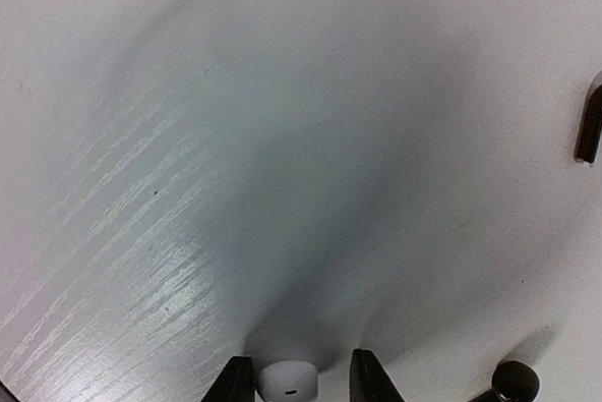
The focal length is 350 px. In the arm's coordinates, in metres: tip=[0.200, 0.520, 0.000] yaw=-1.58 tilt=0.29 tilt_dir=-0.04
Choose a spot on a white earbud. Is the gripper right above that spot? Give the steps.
White earbud: at (288, 384)
Going straight down, the gripper lands at: (297, 372)
Error right in the picture ~ -0.003 m
Error up in the picture ~ 0.000 m
Picture right, in the arm's axes = (cos(yaw), sin(yaw)) = (cos(-1.58), sin(-1.58)) = (-0.009, -1.000)
Picture up, in the arm's axes = (-sin(yaw), cos(yaw)) = (1.000, -0.009)
Move = error right * picture right + error up * picture up = -0.003 * (-0.009, -1.000) + 0.000 * (1.000, -0.009) = (0.000, 0.003) m
New position = tip + move = (0.200, 0.520) + (0.000, 0.003) = (0.200, 0.523) m
Length of the move = sqrt(0.000**2 + 0.003**2) = 0.003 m
Lined up (within 0.02 m)? 0.003 < 0.02, so yes
